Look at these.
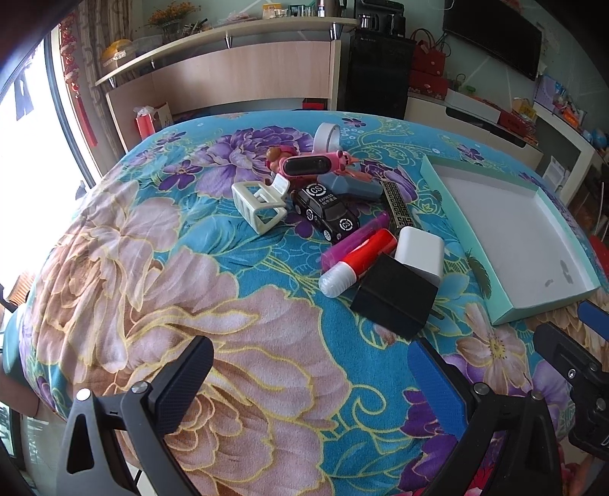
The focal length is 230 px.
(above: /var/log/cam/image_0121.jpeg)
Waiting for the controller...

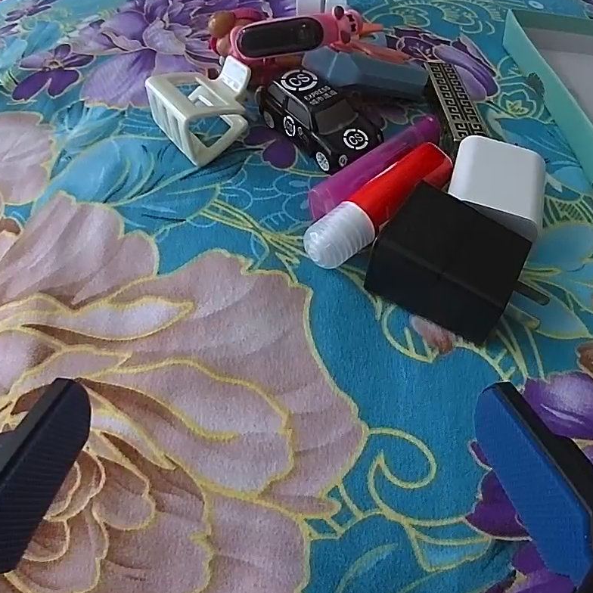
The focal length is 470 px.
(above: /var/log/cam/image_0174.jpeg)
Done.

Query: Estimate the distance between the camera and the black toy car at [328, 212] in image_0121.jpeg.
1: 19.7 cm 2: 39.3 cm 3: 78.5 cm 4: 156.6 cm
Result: 1
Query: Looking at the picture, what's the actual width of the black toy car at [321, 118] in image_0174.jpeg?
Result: 3.3 cm
